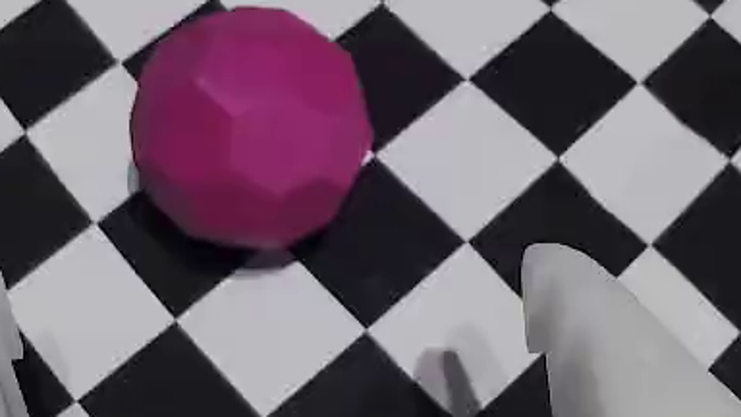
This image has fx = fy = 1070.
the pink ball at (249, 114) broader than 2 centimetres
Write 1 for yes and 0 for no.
1

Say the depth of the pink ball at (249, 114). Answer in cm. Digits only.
13.1

